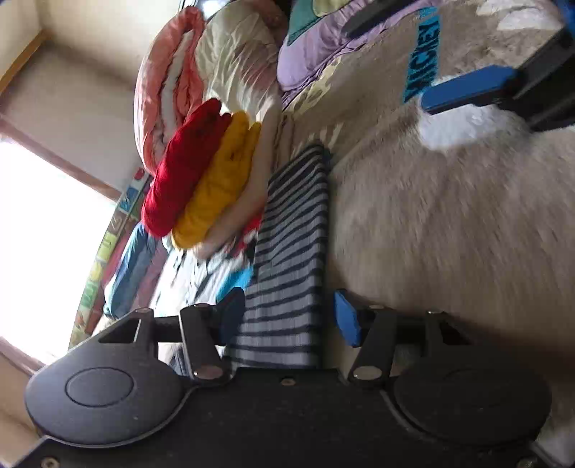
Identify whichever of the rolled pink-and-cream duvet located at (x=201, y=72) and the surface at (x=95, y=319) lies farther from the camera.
The surface at (x=95, y=319) is further away.
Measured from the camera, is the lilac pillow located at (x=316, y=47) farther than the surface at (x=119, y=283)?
nope
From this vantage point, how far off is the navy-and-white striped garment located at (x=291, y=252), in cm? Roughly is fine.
That's 21 cm.
